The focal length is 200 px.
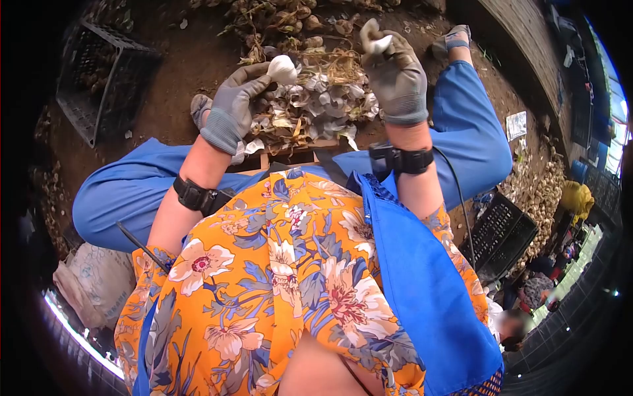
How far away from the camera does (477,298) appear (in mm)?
157

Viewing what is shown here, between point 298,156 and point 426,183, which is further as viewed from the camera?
point 298,156

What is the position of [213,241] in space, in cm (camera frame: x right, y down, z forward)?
(-9.0, 3.9, 13.7)

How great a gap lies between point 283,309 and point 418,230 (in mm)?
130

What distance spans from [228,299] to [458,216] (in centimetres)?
102.5

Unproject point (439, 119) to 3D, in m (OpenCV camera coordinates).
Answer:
(0.287, -0.186, 0.442)

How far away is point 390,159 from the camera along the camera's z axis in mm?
286

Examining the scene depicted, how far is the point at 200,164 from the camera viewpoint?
9.20 inches

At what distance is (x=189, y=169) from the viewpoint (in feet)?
0.758

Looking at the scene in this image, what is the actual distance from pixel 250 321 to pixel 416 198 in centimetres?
27.2

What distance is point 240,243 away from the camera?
0.147m

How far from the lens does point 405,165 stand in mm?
288

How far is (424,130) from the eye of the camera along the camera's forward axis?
269 mm

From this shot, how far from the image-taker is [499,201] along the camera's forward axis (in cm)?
79.5

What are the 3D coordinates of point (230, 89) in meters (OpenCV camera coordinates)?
(-0.136, -0.142, 0.232)

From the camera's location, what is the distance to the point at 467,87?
1.227 ft

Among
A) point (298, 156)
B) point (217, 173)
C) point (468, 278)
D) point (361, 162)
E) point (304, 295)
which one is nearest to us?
point (304, 295)

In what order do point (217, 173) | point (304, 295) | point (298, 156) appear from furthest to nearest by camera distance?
point (298, 156)
point (217, 173)
point (304, 295)

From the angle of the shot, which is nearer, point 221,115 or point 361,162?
point 221,115

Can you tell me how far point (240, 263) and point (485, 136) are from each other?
17.91 inches

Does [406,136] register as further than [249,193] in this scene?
Yes

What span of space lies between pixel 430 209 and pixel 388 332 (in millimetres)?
227

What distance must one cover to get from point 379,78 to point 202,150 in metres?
0.272
